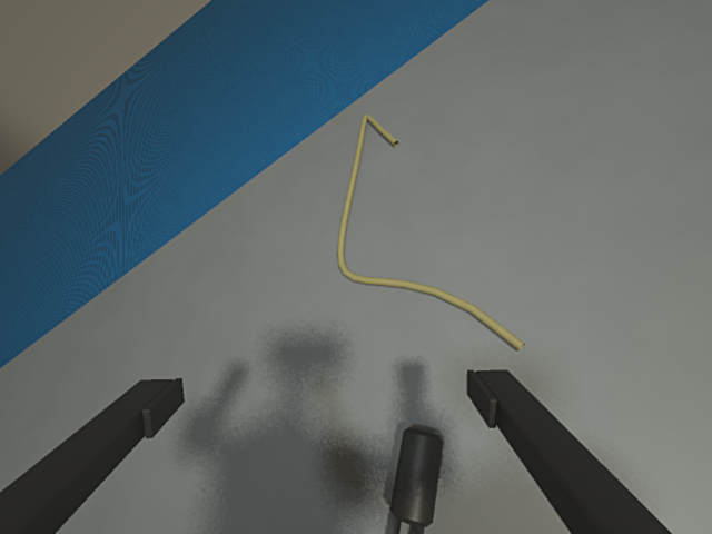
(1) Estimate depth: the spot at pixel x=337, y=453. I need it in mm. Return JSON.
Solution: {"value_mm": 233}
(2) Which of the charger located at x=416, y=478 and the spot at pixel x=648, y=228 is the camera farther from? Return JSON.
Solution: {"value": "spot at pixel x=648, y=228"}
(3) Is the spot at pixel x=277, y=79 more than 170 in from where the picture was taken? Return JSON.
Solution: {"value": false}
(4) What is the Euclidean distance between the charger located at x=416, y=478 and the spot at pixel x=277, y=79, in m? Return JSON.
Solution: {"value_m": 2.43}
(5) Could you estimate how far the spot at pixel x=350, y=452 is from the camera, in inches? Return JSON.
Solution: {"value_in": 9}
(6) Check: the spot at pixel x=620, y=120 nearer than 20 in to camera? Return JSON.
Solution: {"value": true}
